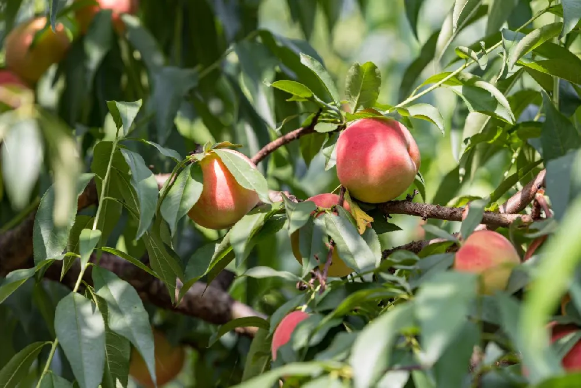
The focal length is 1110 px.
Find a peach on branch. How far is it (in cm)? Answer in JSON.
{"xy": [376, 159], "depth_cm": 94.0}
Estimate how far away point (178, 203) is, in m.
0.887
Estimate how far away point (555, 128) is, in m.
0.899
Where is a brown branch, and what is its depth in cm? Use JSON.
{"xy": [285, 140], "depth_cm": 103.9}
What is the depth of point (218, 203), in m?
0.942
